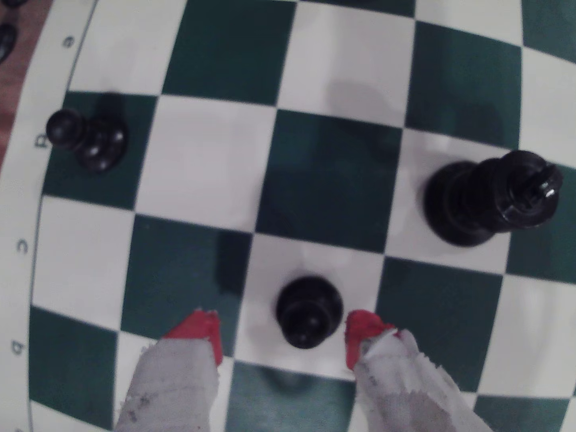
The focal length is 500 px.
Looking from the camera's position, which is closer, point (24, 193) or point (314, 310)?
point (314, 310)

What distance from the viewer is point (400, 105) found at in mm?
139

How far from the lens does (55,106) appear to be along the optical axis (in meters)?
0.15

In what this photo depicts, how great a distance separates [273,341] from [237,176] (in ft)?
0.16

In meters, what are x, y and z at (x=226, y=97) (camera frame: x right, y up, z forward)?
(-0.018, 0.036, 0.143)

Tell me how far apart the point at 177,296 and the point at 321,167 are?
0.06m

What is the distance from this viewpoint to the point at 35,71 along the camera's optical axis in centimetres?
15.1

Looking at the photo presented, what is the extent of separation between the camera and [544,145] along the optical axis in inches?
5.27

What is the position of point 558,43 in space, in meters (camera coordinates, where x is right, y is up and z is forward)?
(0.092, 0.060, 0.135)

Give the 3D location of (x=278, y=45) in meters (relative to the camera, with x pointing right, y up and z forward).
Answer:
(-0.003, 0.052, 0.143)

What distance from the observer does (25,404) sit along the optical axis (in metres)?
0.14

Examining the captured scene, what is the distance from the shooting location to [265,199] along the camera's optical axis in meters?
0.14

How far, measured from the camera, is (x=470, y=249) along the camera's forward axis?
135 mm

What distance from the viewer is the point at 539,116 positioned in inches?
5.30

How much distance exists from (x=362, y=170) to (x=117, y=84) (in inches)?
3.25

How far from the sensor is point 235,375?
0.454 ft

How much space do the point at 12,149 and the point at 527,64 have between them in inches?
7.05

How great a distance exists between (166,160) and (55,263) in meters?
0.05

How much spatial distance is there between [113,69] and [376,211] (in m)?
0.10
